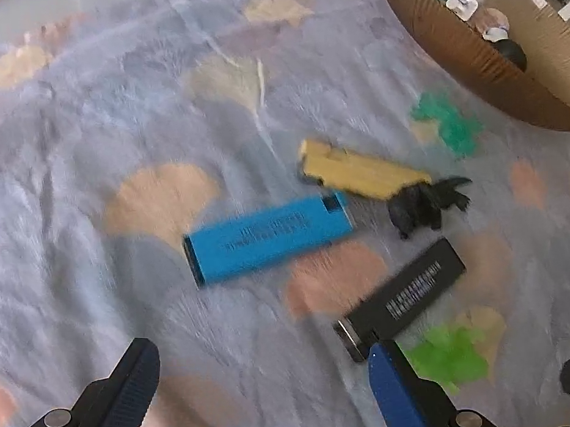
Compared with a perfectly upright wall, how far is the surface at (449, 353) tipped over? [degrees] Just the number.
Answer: 89
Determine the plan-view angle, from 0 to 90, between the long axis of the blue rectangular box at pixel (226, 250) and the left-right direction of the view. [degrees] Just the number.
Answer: 23
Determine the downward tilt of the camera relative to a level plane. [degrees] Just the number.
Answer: 61
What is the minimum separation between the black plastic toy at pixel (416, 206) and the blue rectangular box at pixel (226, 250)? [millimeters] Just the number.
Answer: 18
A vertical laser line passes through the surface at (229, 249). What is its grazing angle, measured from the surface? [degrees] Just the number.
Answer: 89
